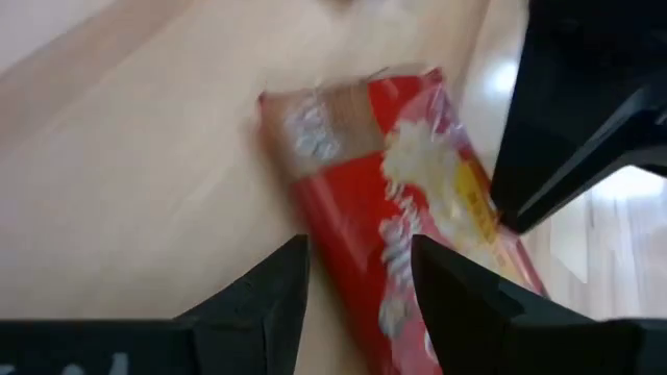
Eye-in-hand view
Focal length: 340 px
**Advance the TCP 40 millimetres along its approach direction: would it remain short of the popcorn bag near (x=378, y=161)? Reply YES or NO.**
NO

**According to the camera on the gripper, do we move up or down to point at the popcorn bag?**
up

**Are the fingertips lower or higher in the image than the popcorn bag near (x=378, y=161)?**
lower

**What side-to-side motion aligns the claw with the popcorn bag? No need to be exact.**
right by 7 millimetres

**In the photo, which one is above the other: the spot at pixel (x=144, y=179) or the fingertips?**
the spot at pixel (x=144, y=179)

